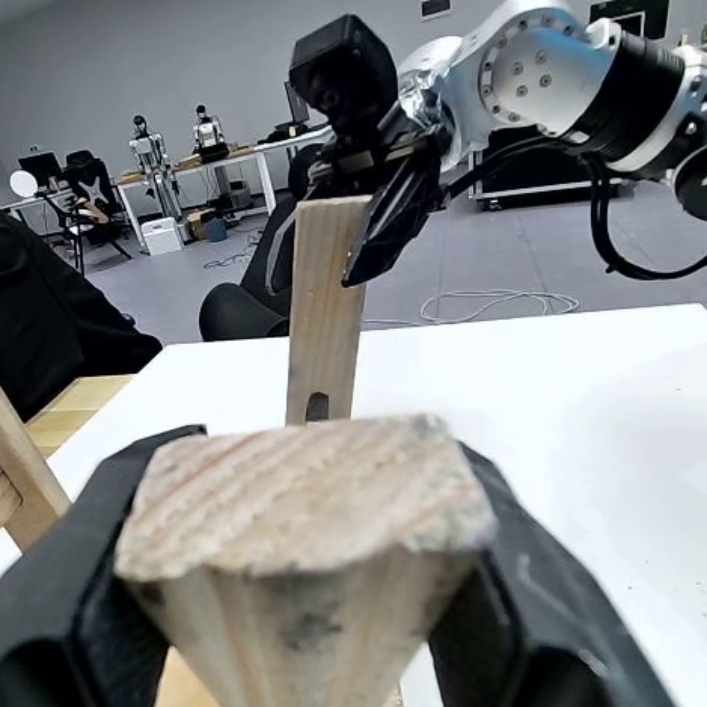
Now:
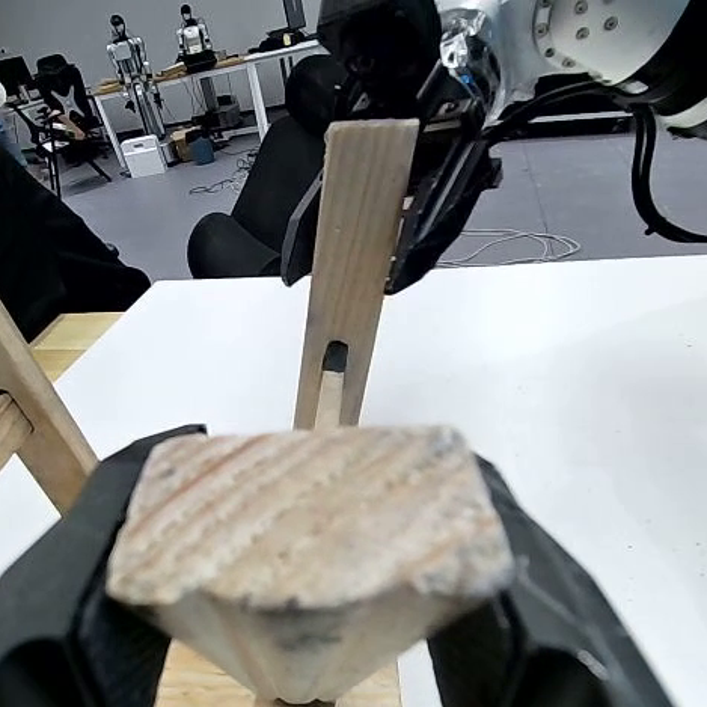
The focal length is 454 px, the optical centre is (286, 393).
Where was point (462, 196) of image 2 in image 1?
moved
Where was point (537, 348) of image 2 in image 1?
[528, 397]
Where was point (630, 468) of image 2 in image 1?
[626, 509]
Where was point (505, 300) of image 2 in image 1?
[496, 352]
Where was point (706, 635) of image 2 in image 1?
out of view
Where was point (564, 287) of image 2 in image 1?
[552, 338]
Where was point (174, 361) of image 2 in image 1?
[180, 418]
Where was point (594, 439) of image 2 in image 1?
[589, 482]
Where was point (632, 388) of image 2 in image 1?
[623, 431]
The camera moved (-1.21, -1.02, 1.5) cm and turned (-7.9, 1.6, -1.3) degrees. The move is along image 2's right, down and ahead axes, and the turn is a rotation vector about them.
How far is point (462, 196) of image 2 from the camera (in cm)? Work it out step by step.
Same point in image 1: it moved, so can't triangulate
Estimated depth ≈ 20.5 cm
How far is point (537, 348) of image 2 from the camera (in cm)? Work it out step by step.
Same point in image 1: (528, 397)
Lens distortion: small
Corrected for the turn = (528, 397) rotated by (7.9, -1.6, 1.3) degrees = (514, 340)
Disparity in x = 514 - 537 = -23 px
Pixels from centre = 514 - 286 = 228 px
Depth = (focal length × move right - pixels from centre × move ahead) / disparity = (454 × (-1.21) - 228 × 1.5) / (-23) = (-549.34 - 342) / (-23) = -891.34 / (-23) = 38.8 cm
